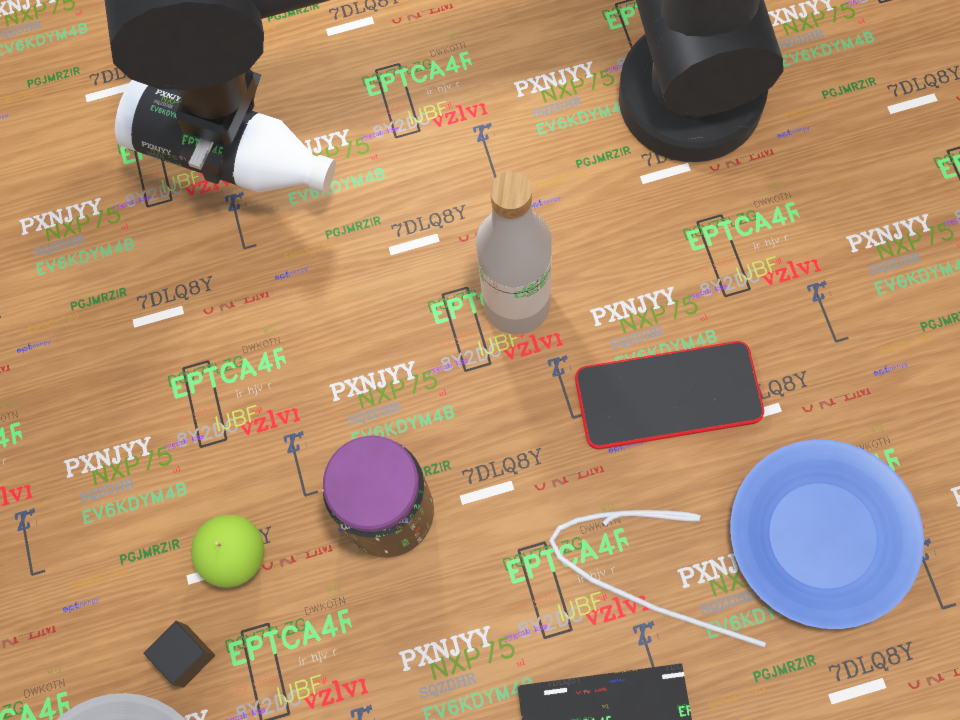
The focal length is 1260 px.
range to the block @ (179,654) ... 101 cm.
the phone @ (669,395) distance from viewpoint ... 109 cm.
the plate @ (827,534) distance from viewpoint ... 105 cm.
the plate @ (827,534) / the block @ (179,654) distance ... 54 cm.
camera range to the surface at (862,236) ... 113 cm.
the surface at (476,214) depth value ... 116 cm.
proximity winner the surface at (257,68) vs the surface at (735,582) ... The surface at (735,582).
